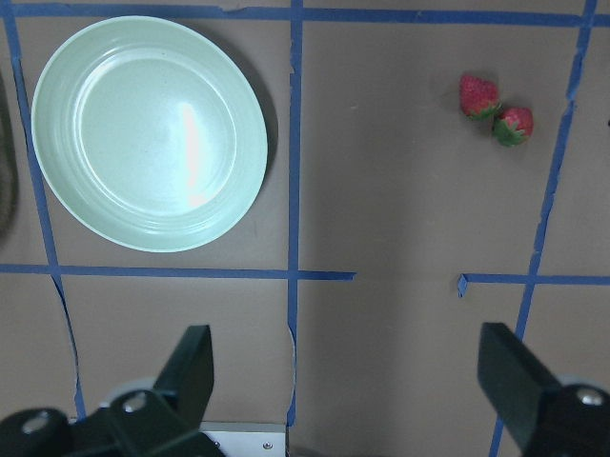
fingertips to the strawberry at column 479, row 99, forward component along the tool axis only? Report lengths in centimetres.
23.0cm.
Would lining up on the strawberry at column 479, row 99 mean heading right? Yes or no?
Yes.
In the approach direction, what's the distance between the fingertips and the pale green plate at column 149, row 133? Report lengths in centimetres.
25.0cm.
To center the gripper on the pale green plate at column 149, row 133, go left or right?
Left.
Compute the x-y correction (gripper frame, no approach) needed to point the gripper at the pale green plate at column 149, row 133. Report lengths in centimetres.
16.1cm to the left, 7.1cm up.
